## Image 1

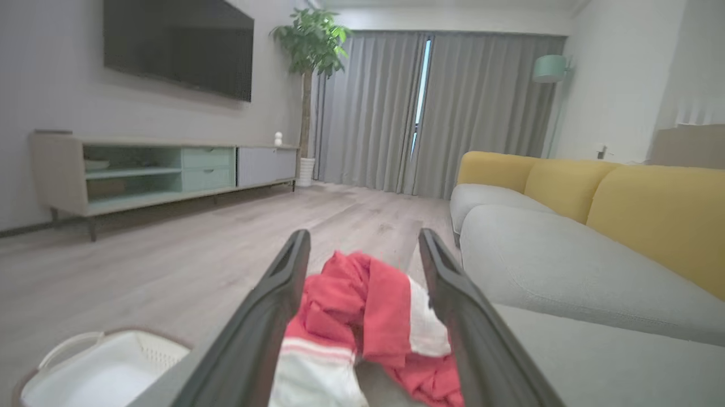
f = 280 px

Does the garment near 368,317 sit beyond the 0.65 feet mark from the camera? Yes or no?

Yes.

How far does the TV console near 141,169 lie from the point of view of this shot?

~5.0 feet.

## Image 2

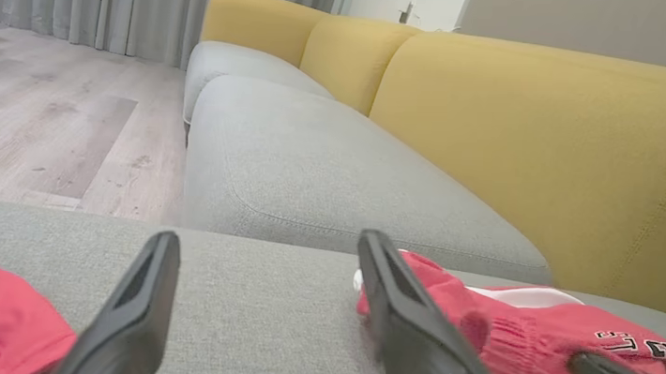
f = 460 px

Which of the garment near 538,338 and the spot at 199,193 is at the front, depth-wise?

The garment near 538,338.

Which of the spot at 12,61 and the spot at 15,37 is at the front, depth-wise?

The spot at 12,61.

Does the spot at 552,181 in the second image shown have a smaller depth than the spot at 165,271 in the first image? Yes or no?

Yes.

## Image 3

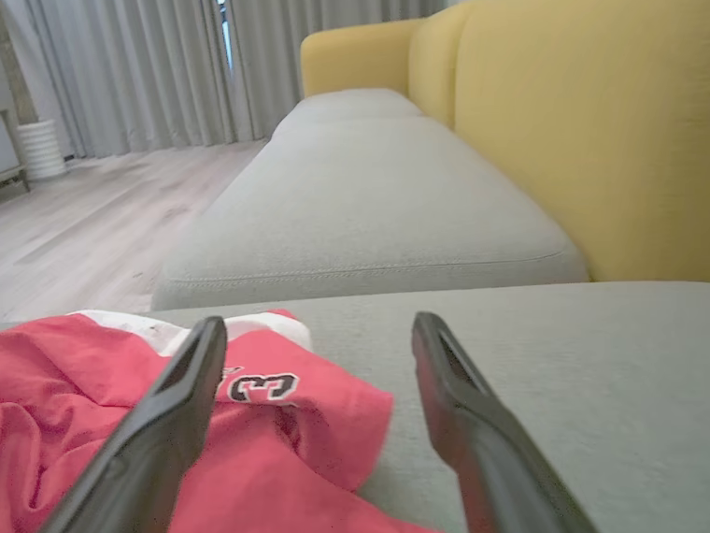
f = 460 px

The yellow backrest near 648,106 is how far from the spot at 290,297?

~1.4 feet.

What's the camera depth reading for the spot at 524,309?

~1.2 feet.

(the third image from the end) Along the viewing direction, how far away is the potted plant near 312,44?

~9.4 feet.

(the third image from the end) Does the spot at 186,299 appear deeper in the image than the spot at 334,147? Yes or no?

No.

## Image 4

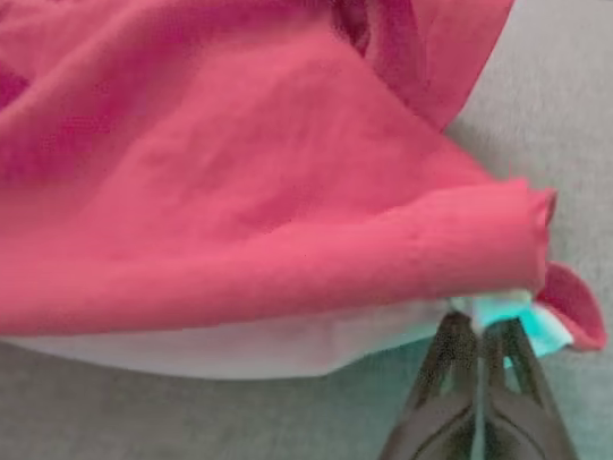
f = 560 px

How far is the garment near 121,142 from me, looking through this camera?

~0.5 feet.

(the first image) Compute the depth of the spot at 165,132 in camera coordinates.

~6.2 feet.

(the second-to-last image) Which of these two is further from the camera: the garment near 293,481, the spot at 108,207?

The spot at 108,207.

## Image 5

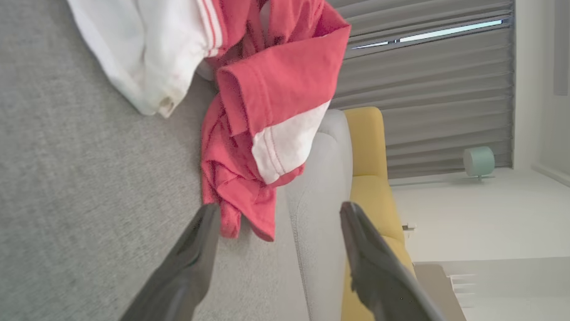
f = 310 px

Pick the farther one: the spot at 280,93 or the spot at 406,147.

The spot at 406,147.

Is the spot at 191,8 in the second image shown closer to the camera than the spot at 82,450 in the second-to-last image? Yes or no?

No.

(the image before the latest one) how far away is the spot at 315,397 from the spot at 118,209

~0.2 feet.

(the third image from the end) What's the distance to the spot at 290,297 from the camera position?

~1.8 feet.

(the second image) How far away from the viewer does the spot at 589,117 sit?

~2.8 feet.

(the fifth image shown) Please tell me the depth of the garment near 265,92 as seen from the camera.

~0.6 feet.

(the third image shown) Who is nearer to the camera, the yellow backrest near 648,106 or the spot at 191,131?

The yellow backrest near 648,106.

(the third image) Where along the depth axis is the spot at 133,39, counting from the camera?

~10.6 feet.

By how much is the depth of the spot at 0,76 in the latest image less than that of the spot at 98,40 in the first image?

4.3 feet.

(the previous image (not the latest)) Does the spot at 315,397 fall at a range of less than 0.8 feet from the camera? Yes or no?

Yes.

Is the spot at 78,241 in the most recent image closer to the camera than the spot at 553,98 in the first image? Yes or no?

Yes.

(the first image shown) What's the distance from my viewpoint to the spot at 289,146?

~9.0 feet.

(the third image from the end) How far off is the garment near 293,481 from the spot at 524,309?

~0.8 feet.

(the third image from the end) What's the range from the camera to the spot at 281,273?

~1.8 feet.

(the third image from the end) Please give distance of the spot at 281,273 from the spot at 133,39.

~11.5 feet.

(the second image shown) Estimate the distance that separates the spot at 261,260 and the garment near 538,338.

~0.7 feet.

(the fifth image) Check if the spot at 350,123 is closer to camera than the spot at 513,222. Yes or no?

No.

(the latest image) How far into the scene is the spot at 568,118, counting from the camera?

~9.2 feet.

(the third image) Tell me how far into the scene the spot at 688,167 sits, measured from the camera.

~1.6 feet.

